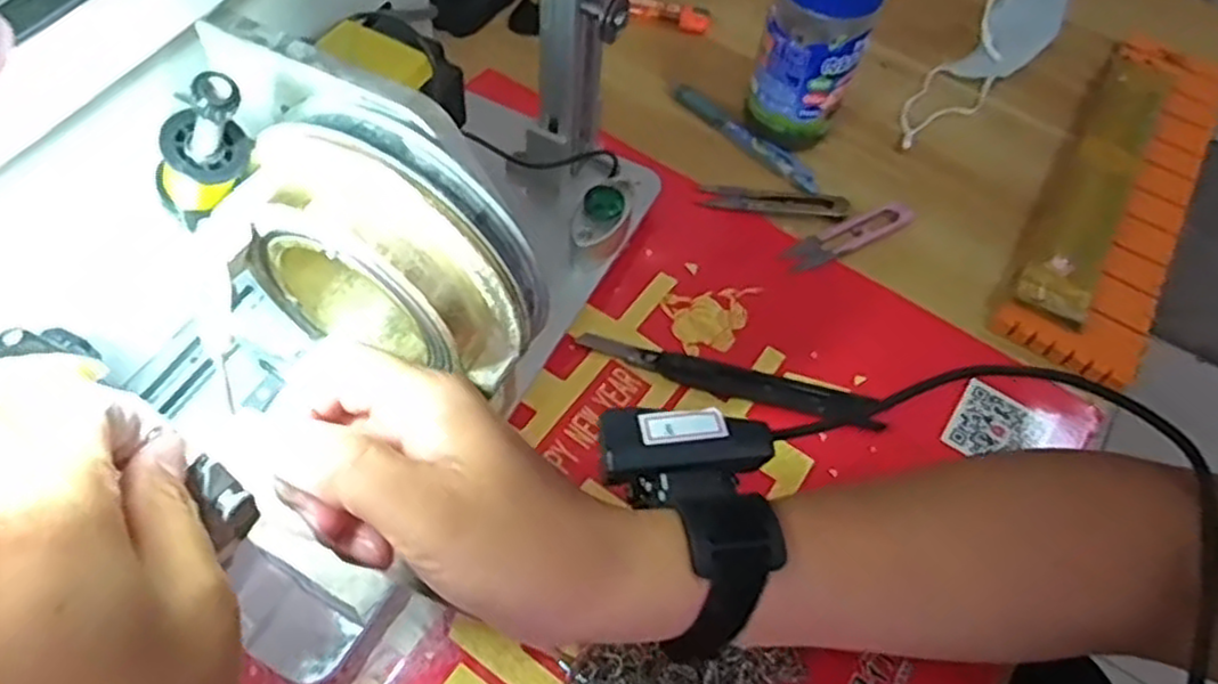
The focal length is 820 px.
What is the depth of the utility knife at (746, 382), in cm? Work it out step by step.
Edges: (577, 342), (868, 409)
Real size across the line of sight ≈ 17.1 cm
Apparent size = √((868 - 577)² + (409 - 342)²) = 299 px
Distance = focal length × real size / apparent size = 820 × 17.1 / 299 = 46.9 cm
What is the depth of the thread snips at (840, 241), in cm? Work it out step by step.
Edges: (790, 261), (911, 210)
Real size across the line of sight ≈ 8.5 cm
Apparent size = √((911 - 790)² + (261 - 210)²) = 131 px
Distance = focal length × real size / apparent size = 820 × 8.5 / 131 = 53.2 cm
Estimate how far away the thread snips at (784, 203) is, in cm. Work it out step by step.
Edges: (701, 193), (850, 206)
Real size across the line of sight ≈ 10.0 cm
Apparent size = √((850 - 701)² + (206 - 193)²) = 150 px
Distance = focal length × real size / apparent size = 820 × 10.0 / 150 = 54.7 cm
